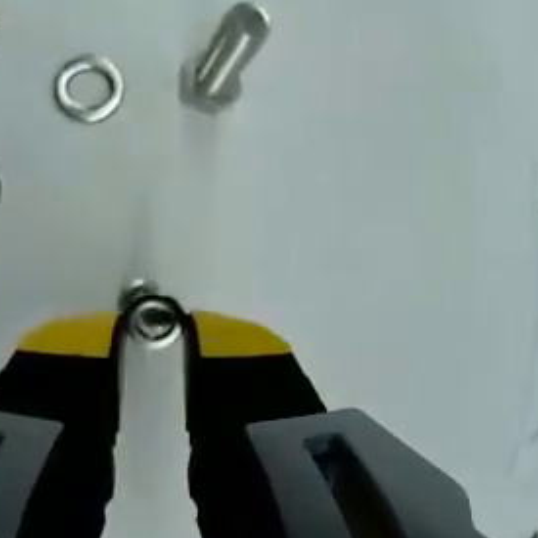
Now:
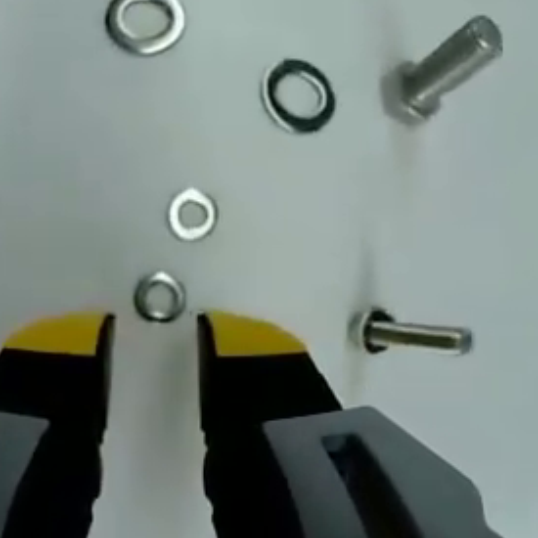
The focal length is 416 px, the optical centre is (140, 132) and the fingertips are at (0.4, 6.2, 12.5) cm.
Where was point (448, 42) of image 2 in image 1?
[223, 29]
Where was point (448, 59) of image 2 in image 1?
[226, 46]
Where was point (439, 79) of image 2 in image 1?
[224, 66]
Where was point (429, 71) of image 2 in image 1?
[212, 59]
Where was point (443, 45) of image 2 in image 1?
[219, 33]
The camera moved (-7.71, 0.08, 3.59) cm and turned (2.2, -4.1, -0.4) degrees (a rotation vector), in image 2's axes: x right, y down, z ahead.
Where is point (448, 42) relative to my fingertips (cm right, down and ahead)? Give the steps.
Match in image 1: (223, 29)
Lens distortion: too large to triangulate
Depth by eye: about 13.2 cm
Right of the camera: about 12.5 cm
Down from the camera: about -3.7 cm
Offset = (right, down, depth) - fingertips = (12.5, -3.7, 13.2) - (0.4, 6.2, 12.5) = (12.1, -9.9, 0.7) cm
Between the fingers? no
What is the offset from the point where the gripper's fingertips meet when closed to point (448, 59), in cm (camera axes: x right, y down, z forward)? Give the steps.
Match in image 1: (226, 46)
Lens distortion: too large to triangulate
Depth by eye: about 13.2 cm
Right of the camera: about 12.4 cm
Down from the camera: about -2.9 cm
Offset = (right, down, depth) - fingertips = (12.4, -2.9, 13.2) - (0.4, 6.2, 12.5) = (12.0, -9.1, 0.7) cm
Between the fingers? no
